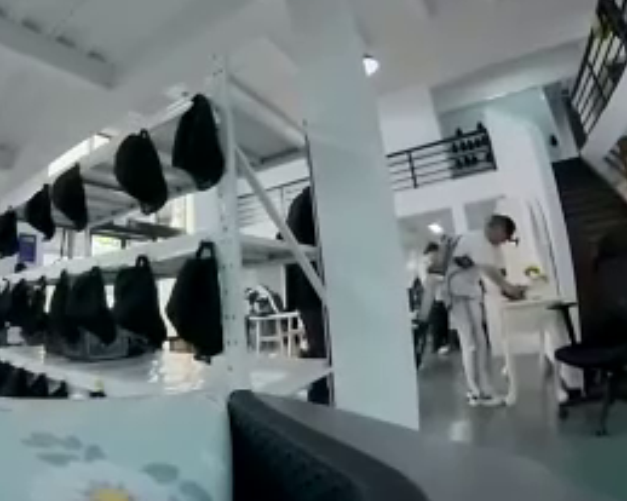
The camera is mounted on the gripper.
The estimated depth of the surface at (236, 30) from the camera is 165.9 cm.
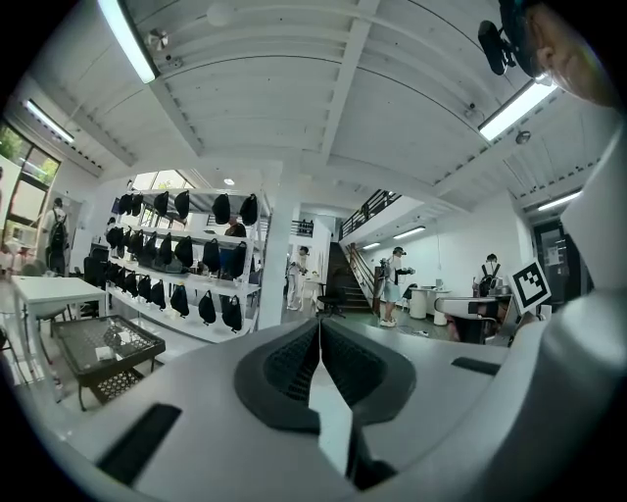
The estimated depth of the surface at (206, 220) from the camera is 660.6 cm.
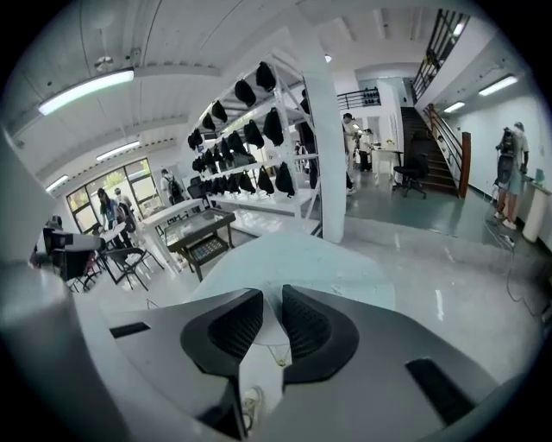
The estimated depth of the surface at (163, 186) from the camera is 280.4 cm.
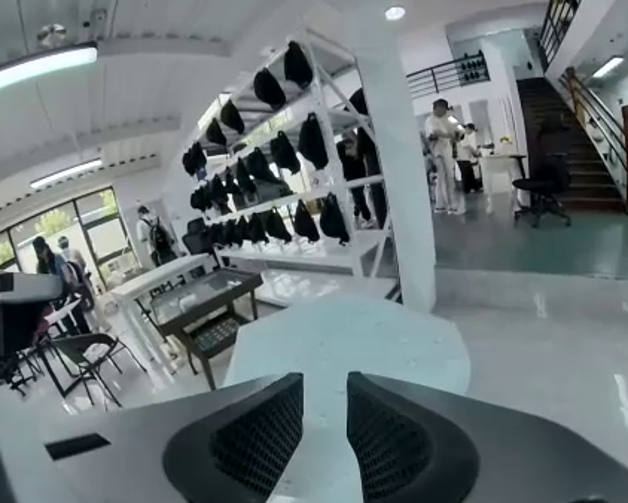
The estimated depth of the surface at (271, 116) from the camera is 205.2 cm.
